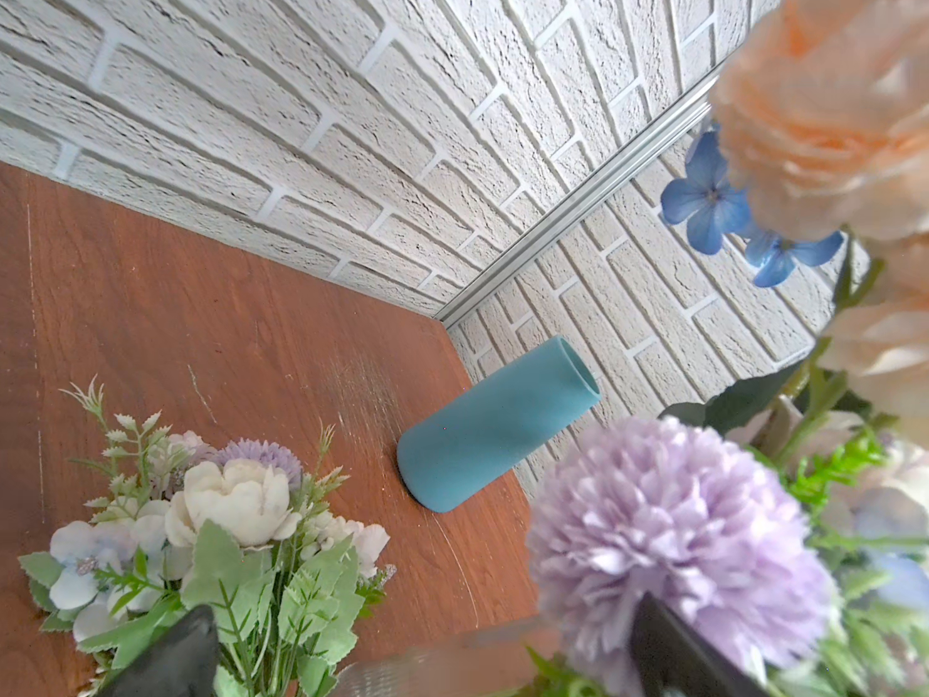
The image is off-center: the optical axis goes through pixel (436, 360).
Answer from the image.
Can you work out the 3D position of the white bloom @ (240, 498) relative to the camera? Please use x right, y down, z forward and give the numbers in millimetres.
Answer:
(-88, 52, 199)
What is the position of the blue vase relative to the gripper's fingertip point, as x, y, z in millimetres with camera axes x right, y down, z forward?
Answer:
(58, -4, 323)
